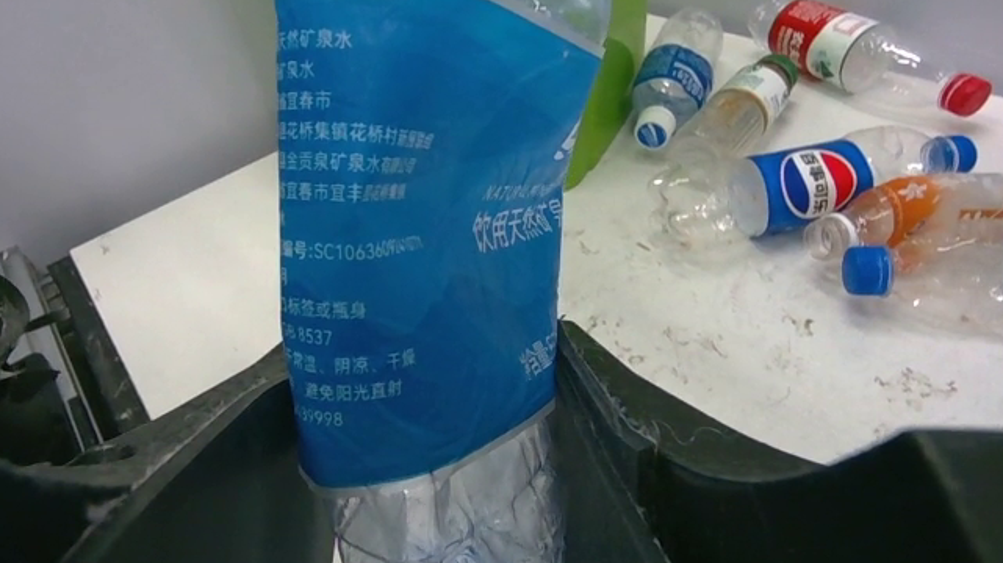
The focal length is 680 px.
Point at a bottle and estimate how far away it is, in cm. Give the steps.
Position in the image: (842, 46)
Opposite edges: (762, 4), (969, 115)
Span in pixels = √((969 - 762)² + (115 - 4)²) = 235 px
Physical span ≈ 21.9 cm
Distance = focal length · physical span / span in pixels = 680 · 21.9 / 235 = 63.4 cm
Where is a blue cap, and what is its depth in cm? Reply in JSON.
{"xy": [866, 263], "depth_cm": 39.5}
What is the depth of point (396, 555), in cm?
9.7
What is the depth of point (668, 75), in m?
0.585
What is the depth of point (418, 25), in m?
0.084
